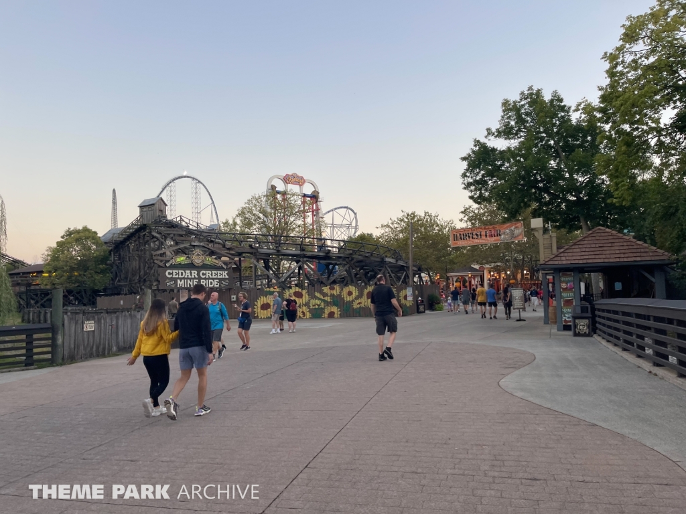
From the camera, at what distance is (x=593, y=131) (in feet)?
85.4

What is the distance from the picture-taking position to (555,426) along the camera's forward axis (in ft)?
19.8

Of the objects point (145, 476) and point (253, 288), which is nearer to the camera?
point (145, 476)

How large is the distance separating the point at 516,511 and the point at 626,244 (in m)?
15.4

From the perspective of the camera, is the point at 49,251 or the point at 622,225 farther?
the point at 49,251

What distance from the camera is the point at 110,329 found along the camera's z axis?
15.5 meters

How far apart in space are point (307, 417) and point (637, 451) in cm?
354

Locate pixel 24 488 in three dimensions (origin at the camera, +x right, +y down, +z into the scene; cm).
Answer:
(-266, 193, 471)

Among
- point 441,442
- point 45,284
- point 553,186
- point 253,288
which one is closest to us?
point 441,442

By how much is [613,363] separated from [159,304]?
326 inches

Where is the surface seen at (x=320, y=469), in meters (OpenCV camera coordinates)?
(-0.19, 1.82, 4.85)

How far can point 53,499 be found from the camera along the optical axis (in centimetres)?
443

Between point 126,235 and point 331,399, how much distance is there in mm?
46393

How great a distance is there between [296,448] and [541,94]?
25.6 metres

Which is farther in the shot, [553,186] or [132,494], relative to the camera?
[553,186]

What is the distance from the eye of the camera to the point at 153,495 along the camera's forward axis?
441 centimetres

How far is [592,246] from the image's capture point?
57.6 ft

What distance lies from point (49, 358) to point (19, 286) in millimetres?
52033

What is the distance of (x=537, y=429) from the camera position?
19.5ft

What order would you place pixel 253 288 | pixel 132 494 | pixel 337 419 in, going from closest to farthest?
pixel 132 494 < pixel 337 419 < pixel 253 288

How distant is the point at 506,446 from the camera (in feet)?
17.5

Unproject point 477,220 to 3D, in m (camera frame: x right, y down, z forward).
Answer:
(13.08, -3.54, 54.78)

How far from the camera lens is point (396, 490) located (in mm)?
4316
